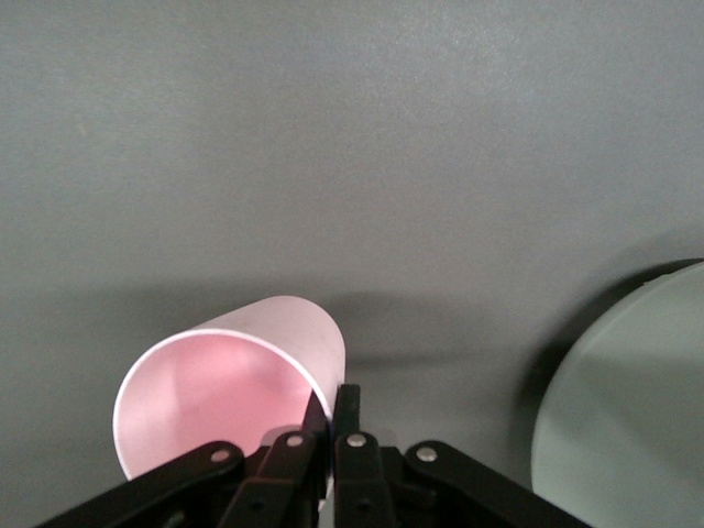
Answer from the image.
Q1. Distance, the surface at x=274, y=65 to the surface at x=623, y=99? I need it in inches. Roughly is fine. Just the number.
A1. 8

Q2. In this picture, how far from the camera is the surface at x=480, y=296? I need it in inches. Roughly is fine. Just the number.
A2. 10

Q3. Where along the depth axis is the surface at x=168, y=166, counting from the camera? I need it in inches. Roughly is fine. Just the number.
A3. 10

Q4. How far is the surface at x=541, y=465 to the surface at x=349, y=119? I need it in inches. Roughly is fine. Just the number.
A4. 9

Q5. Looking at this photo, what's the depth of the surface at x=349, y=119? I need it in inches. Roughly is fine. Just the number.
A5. 9

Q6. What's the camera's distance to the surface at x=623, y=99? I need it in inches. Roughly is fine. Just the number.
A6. 10

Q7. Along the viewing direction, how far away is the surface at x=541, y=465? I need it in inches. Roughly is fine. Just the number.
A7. 10

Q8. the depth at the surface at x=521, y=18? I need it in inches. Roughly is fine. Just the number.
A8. 9

